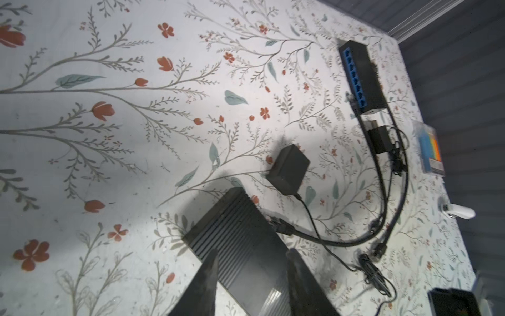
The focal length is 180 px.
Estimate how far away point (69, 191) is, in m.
0.132
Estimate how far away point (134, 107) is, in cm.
16.5
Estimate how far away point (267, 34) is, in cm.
27.7
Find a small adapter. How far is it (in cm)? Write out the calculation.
Location: (286, 173)
Edges: (278, 190), (300, 151)
Size in pixels = √((300 - 278)² + (190 - 151)²) = 45 px
Real size ≈ 5.3 cm
Distance from the camera = focal length · real size / size in pixels = 180 · 5.3 / 45 = 21.2 cm
